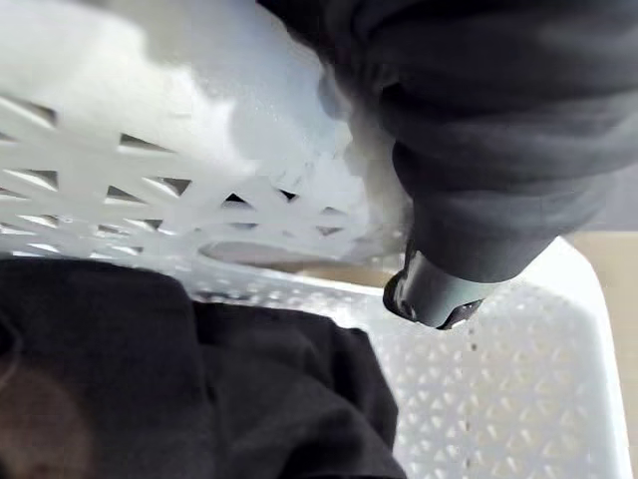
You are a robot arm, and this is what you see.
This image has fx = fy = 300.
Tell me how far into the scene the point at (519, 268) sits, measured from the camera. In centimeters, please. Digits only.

7.7

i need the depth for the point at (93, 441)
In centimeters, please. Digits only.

8.1

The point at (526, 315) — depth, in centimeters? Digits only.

16.9

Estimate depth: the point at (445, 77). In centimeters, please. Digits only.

4.6

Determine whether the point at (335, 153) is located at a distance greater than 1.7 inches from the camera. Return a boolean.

true

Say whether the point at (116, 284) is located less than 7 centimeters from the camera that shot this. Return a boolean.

false

